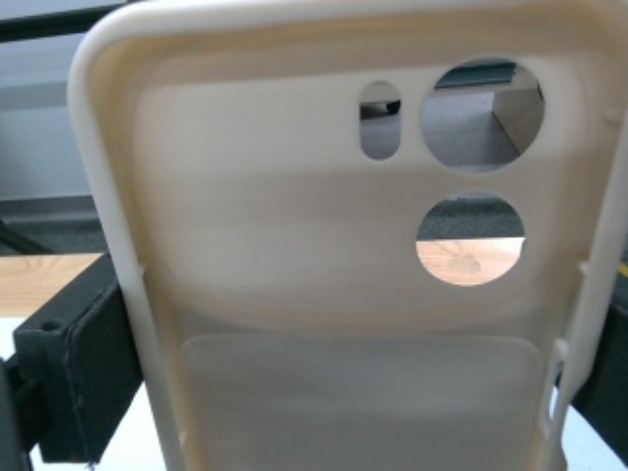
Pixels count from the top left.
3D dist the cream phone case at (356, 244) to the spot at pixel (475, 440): 5.4 cm
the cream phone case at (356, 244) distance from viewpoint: 7.3 cm
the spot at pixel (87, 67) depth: 5.7 cm
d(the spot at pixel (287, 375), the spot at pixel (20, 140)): 170.4 cm
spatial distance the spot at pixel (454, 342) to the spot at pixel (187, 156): 5.8 cm
